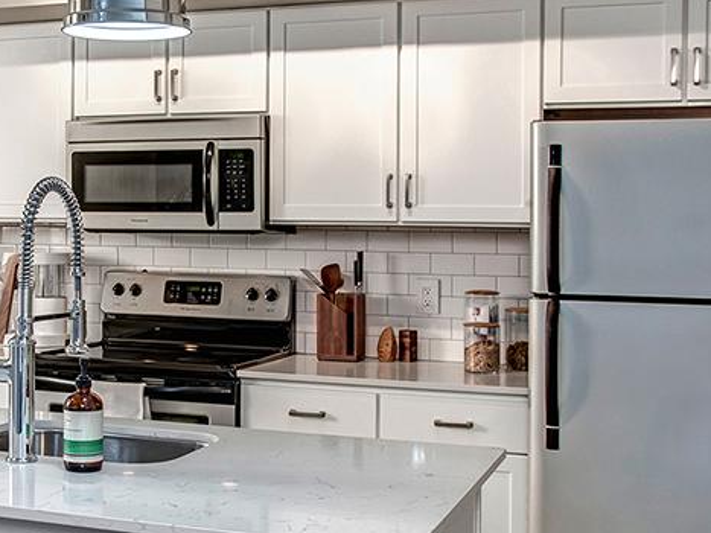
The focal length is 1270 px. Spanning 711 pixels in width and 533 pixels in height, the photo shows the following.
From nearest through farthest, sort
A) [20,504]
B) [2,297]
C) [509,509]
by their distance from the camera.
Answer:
[20,504], [509,509], [2,297]

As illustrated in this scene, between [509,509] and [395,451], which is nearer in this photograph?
[395,451]

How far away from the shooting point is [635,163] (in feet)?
12.1

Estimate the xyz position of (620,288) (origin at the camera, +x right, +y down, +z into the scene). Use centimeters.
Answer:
(73, 7, 369)

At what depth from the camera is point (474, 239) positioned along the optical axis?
4564 millimetres

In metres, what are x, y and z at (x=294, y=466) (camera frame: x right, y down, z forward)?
(-0.12, 0.39, 2.48)

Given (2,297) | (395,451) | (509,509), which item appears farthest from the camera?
(2,297)

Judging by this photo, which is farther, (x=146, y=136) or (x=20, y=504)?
(x=146, y=136)

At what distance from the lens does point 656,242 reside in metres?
3.67

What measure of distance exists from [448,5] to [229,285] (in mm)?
1279

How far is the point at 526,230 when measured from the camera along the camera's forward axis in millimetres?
4424

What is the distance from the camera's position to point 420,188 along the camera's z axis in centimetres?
428

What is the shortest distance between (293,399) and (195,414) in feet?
1.09

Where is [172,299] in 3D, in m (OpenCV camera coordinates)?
(-0.69, 0.12, 4.80)

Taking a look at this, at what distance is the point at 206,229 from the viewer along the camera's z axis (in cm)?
449

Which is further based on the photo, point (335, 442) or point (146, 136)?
point (146, 136)

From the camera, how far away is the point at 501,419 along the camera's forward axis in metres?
3.95

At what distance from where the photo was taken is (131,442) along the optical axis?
2823 millimetres

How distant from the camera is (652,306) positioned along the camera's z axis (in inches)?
144

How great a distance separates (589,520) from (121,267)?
218 centimetres

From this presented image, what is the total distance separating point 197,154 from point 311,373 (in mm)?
894

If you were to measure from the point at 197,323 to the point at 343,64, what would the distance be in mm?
1115

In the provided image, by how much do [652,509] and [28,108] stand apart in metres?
2.67
